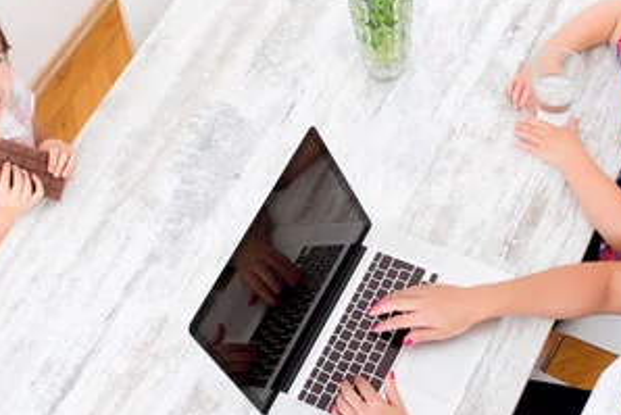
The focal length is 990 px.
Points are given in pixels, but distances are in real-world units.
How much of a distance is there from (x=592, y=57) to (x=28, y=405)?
45.2 inches

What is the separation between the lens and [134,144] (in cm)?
180

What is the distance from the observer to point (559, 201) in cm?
166

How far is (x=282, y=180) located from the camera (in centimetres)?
157

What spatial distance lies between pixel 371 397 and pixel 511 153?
53cm

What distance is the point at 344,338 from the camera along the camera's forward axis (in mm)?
1535

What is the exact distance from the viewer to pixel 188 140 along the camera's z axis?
1.79 m

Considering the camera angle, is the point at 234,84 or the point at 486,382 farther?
the point at 234,84

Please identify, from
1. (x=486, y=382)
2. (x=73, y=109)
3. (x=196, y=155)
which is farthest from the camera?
(x=73, y=109)

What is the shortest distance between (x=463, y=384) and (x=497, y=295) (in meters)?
0.15

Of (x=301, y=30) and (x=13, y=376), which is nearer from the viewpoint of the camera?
(x=13, y=376)

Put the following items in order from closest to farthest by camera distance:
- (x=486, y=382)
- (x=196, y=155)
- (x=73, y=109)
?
1. (x=486, y=382)
2. (x=196, y=155)
3. (x=73, y=109)

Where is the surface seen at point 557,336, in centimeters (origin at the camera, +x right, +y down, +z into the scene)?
(51, 27, 203)

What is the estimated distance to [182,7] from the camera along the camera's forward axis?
195 cm

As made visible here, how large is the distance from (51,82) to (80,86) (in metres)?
0.09

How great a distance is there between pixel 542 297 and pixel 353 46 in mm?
625

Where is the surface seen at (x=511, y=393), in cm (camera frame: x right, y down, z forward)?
(30, 28, 149)

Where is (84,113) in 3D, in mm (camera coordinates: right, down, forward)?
(-675, -279, 3011)

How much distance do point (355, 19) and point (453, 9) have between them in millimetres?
283

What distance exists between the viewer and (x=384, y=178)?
1708 millimetres

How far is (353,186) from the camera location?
5.58 ft

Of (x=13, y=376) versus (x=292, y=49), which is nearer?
(x=13, y=376)

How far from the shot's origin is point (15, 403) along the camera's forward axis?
1.56 metres
